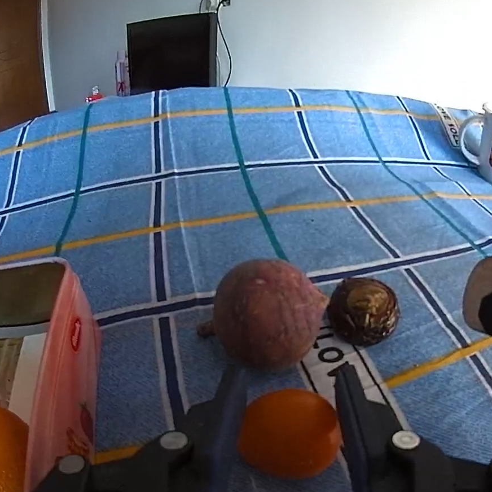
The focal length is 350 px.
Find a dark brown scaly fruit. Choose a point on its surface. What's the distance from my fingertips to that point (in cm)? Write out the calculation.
Where the fingertips would meet: at (289, 378), depth ≈ 13.1 cm
Dark brown scaly fruit: at (365, 312), depth ≈ 16.5 cm
Forward = object depth − fingertip depth = 16.5 − 13.1 = 3.4 cm
Right of the fingertips ≈ 3.7 cm
Down from the fingertips ≈ -2.3 cm
Total distance = √(forward² + right² + down²) = √(3.4² + 3.7² + (-2.3)²) = 5.5 cm
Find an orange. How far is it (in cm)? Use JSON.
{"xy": [289, 433], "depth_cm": 10.9}
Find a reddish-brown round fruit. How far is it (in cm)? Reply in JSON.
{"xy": [266, 315], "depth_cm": 13.3}
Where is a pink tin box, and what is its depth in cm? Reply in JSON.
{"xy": [63, 354], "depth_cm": 11.0}
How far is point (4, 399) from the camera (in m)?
0.122
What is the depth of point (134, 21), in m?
1.582
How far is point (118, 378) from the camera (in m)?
0.146
